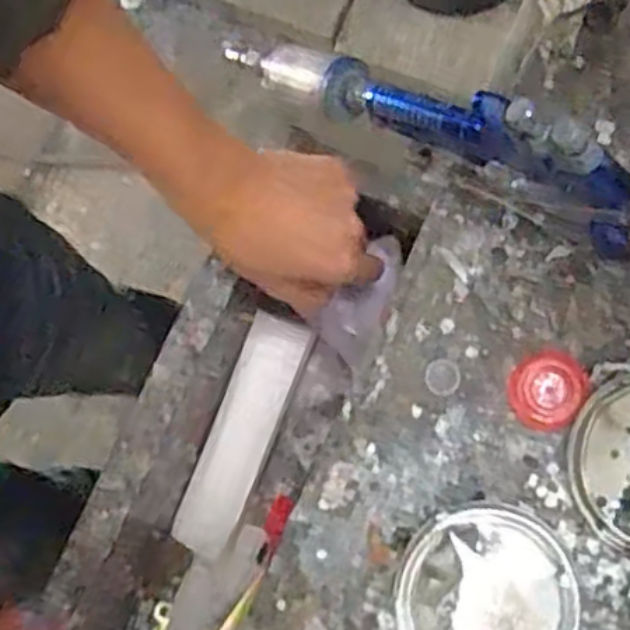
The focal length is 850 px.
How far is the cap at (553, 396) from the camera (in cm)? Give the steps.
Edges: (505, 391), (590, 391)
Real size ≈ 4.8 cm
Size in pixels = 590 - 505 = 85 px
Depth = focal length × real size / size in pixels = 850 × 4.8 / 85 = 48.0 cm
